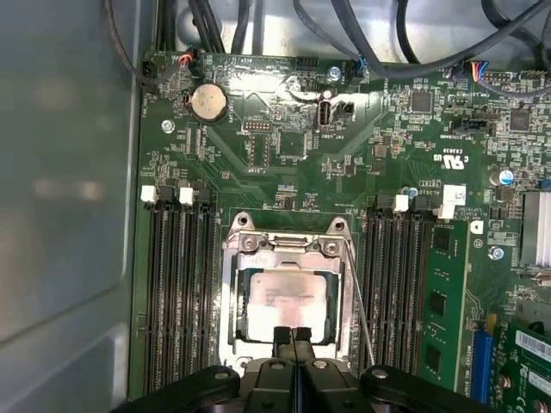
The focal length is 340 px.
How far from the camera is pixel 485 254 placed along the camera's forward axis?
0.20 m

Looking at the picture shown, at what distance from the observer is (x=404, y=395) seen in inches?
3.80

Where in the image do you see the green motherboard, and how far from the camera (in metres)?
(293, 173), 0.197 metres

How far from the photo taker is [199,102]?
7.54 inches

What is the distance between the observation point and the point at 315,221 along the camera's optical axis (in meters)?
0.20

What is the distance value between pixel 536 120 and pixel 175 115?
0.21 m

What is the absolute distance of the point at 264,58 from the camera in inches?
7.74

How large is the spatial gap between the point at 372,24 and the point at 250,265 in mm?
164

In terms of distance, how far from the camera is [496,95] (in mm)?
196

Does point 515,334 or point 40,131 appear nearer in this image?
point 40,131

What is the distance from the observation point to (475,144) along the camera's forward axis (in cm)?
19.7

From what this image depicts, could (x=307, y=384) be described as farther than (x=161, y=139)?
No

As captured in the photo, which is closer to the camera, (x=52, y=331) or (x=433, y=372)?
(x=52, y=331)

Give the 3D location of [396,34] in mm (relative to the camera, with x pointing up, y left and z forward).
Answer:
(108, -76, 209)

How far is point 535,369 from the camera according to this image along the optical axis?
0.16m

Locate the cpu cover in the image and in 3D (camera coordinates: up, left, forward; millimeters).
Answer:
[232,301], at (-52, 24, 196)

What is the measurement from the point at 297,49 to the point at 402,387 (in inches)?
7.46

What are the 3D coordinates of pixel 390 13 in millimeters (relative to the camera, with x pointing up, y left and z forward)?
(122, -72, 209)

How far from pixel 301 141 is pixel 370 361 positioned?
133 millimetres
